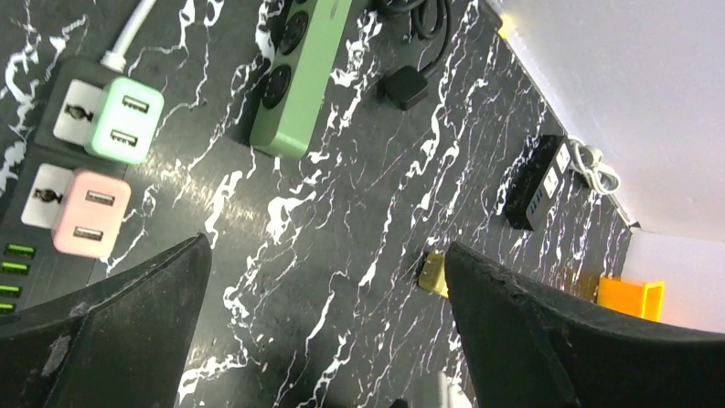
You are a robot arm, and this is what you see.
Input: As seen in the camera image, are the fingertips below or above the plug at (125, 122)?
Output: below
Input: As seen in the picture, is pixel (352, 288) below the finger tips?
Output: yes
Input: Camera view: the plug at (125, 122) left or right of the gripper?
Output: left
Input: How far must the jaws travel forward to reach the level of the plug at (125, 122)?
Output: 2.7 in
